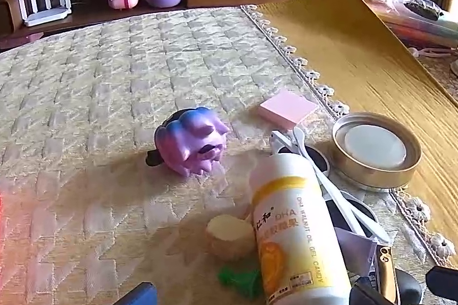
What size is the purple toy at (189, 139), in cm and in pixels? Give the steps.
Real size: about 5.1 cm
Opposite edges: (178, 174), (200, 106)
Size in pixels = sqrt((200 - 178)^2 + (174 - 106)^2) = 71 px
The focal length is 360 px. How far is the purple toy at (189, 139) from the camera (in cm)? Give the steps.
Distance = focal length * real size / size in pixels = 360 * 5.1 / 71 = 25.9 cm
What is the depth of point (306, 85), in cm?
37.8
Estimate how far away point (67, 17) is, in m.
1.382
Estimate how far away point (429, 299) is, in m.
0.210
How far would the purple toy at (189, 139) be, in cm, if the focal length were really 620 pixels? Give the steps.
Distance = focal length * real size / size in pixels = 620 * 5.1 / 71 = 44.5 cm
